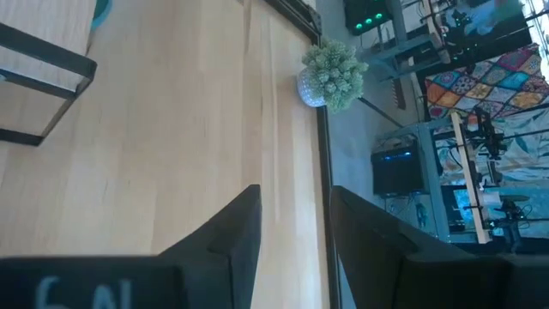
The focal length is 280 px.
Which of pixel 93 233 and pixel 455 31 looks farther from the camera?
pixel 455 31

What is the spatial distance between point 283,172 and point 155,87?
27.5cm

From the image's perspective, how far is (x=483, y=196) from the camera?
282.5 centimetres

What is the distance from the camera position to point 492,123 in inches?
120.40

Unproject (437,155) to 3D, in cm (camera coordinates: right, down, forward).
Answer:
(174.4, 2.6, 299.9)

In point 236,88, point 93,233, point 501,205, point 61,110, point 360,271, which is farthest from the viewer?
point 501,205

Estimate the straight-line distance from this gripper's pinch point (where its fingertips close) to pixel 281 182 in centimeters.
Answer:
42.8

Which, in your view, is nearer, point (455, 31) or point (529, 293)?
point (529, 293)

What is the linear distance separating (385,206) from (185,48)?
124.85 inches

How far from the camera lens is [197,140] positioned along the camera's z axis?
1.354 ft

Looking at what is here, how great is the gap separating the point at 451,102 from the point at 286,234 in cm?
457.9

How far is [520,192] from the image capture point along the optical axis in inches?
114.52

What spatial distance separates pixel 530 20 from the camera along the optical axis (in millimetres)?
3151

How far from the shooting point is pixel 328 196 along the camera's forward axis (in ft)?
2.075

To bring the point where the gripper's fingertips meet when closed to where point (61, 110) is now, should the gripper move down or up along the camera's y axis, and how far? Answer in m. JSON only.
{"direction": "up", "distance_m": 0.052}

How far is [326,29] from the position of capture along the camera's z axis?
2845 mm

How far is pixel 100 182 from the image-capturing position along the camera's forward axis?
1.003 ft

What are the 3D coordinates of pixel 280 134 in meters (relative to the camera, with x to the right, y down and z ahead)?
(0.011, -0.038, 0.564)

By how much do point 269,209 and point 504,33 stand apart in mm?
4149

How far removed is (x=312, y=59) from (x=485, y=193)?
125.03 inches

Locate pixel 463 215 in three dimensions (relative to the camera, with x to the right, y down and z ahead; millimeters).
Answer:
(1890, 628, 2781)

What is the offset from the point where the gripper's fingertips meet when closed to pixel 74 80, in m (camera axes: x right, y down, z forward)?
(-0.135, -0.064, 0.062)

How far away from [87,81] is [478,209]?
327.0 centimetres

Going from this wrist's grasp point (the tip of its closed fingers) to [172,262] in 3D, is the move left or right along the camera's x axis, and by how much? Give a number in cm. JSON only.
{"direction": "left", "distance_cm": 2.3}

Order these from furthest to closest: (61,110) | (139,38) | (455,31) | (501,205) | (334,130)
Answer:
(455,31) > (501,205) > (334,130) > (139,38) > (61,110)

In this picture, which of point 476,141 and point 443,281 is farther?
point 476,141

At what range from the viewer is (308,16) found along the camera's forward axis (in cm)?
72.2
